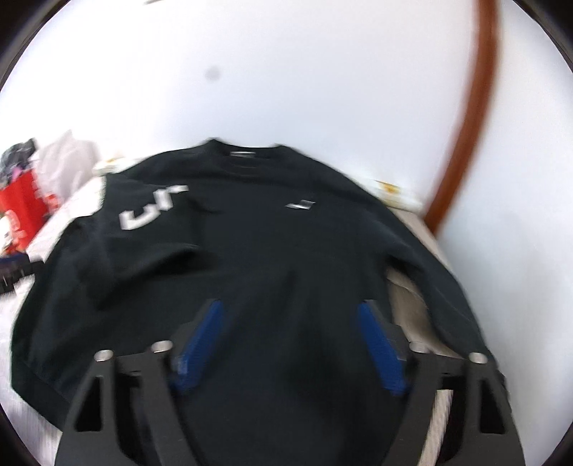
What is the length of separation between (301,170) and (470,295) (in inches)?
19.91

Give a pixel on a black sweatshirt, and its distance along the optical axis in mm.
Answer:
(272, 258), 294 mm

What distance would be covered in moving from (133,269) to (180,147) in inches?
13.70

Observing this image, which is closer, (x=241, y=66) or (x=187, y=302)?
(x=187, y=302)

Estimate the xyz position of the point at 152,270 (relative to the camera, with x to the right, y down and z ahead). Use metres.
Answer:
(-0.168, 0.036, 0.230)

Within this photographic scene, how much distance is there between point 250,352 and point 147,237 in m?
0.21

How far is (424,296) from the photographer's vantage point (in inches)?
10.63

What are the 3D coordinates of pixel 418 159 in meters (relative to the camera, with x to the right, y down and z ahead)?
(0.338, -0.214, 0.492)

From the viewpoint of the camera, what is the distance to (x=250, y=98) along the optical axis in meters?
0.40

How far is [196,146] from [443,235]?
0.69 meters

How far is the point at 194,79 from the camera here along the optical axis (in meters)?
0.36

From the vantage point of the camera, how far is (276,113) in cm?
42.6

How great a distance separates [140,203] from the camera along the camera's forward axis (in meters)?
0.30

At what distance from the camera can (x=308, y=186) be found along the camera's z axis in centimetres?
45.2

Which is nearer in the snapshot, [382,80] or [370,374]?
[370,374]

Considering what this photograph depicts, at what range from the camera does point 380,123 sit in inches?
17.31

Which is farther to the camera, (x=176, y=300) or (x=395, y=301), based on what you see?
(x=395, y=301)

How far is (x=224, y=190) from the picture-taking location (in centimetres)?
41.1
